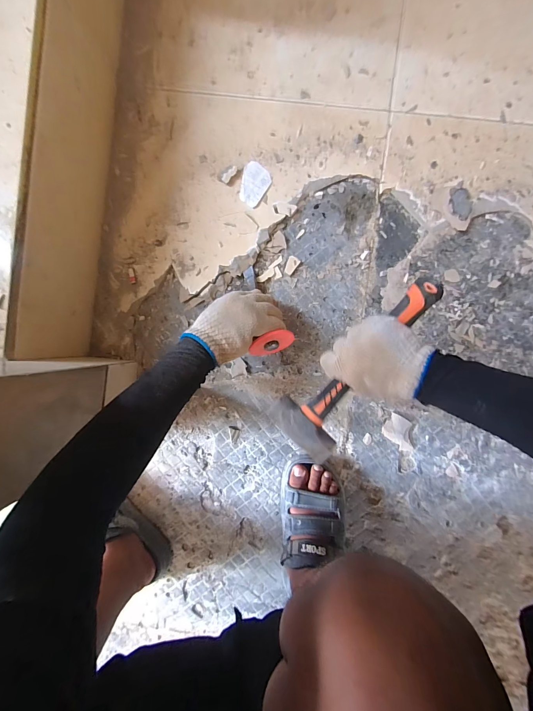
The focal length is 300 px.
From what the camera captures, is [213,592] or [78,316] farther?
[213,592]

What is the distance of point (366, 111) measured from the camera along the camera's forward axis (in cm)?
53.6

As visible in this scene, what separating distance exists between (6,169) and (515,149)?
0.79 meters

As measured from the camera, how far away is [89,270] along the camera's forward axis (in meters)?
0.53

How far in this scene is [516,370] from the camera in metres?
0.54

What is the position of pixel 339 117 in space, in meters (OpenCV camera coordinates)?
(0.130, -0.422, 0.536)

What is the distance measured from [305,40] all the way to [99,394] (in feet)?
2.30

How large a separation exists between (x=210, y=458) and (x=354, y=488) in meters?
0.28

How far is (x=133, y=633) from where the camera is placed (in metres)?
0.58

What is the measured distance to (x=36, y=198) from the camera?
15.90 inches

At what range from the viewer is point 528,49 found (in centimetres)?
52.5

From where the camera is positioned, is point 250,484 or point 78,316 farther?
point 250,484

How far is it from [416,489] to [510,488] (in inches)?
6.61

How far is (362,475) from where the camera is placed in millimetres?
560

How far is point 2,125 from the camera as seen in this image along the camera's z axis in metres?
0.38

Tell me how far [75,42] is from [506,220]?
0.74 m

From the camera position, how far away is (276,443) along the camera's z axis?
563 mm

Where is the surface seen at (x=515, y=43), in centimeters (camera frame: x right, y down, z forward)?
(43.4, -54.4, 52.7)

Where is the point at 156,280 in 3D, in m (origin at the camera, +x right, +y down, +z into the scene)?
(-0.203, -0.138, 0.554)

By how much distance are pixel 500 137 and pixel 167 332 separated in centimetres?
68.5
